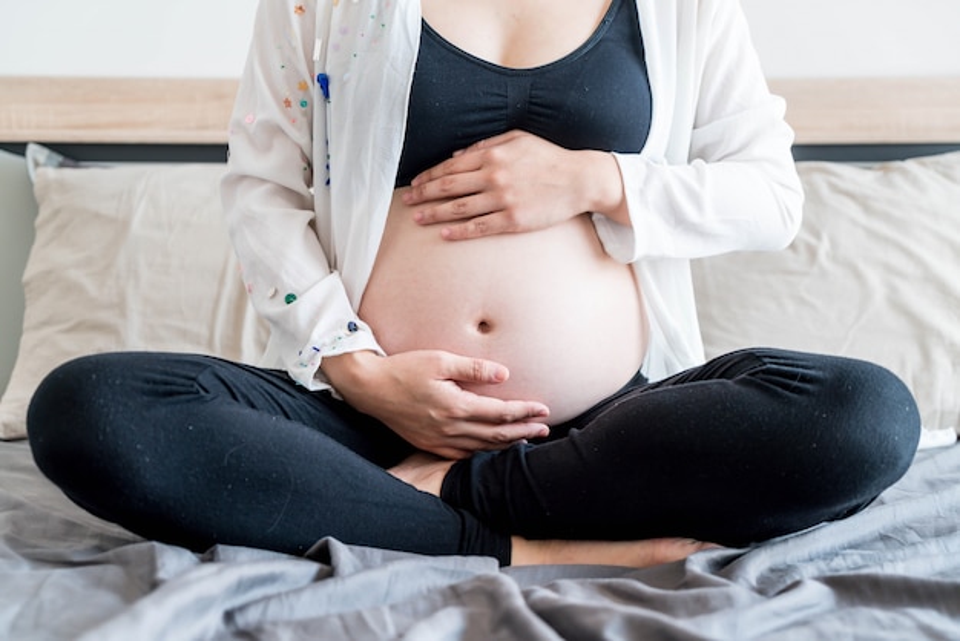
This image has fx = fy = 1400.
- depth to point (318, 500): 1.18 meters
- the black legging camera distance: 1.23 meters
- the black legging at (555, 485) ↔ point (753, 514) distance: 0.17 meters
- 3D distance between point (318, 500) and point (807, 278): 0.77 meters
- nearer item, point (807, 278) vs point (753, 514): point (753, 514)
- point (543, 543) camera range: 1.25 meters
